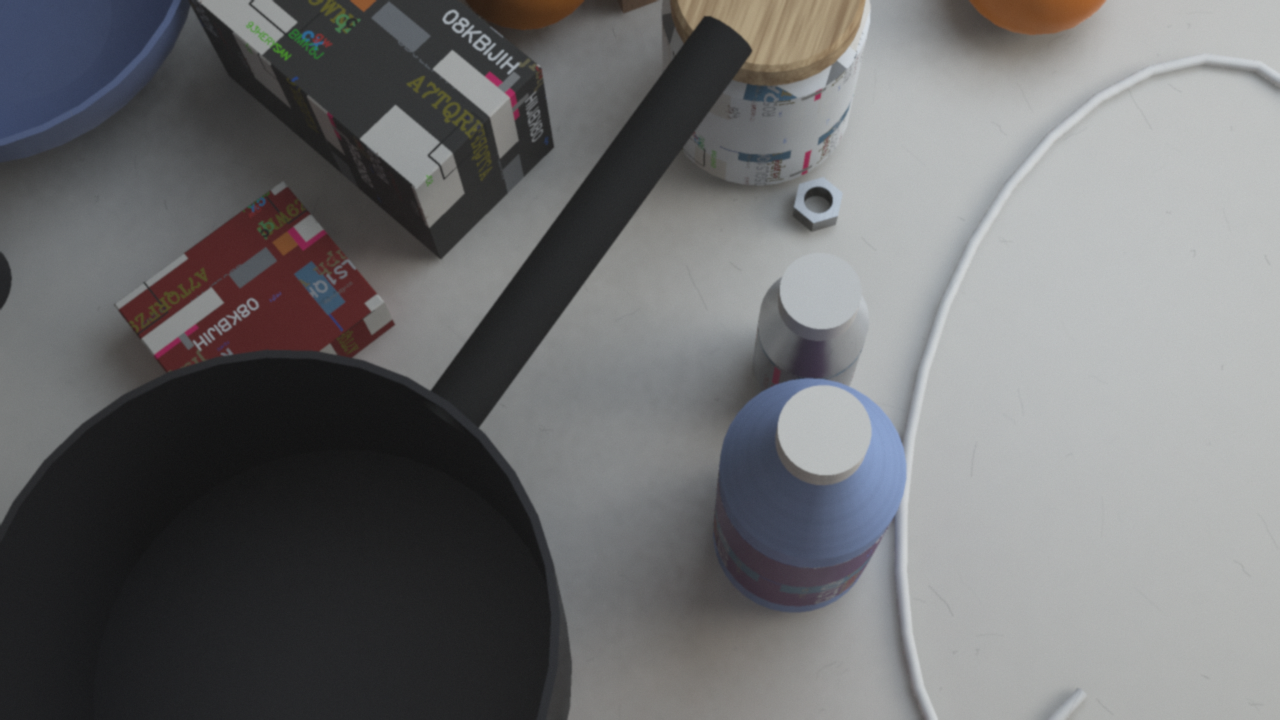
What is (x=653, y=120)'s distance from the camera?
575mm

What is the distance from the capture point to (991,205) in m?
0.706

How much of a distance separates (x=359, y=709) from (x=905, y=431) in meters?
0.249

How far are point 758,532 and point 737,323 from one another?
159mm

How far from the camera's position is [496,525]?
666mm

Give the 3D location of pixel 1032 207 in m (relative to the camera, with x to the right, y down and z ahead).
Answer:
(0.172, -0.067, 0.710)

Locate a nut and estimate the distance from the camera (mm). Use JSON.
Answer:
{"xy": [824, 192], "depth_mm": 708}

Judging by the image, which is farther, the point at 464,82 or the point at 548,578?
the point at 464,82

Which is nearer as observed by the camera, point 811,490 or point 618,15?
point 811,490

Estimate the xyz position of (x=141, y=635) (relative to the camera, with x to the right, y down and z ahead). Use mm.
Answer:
(-201, 111, 654)

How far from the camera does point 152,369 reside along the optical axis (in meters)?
0.695

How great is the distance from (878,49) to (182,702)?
411mm

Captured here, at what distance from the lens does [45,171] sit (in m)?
0.726

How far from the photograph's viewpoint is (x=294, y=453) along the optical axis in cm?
67.6

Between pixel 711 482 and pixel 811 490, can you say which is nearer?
pixel 811 490

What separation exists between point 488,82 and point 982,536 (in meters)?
0.272

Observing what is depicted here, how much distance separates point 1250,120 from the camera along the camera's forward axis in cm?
72.1

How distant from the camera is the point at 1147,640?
649mm
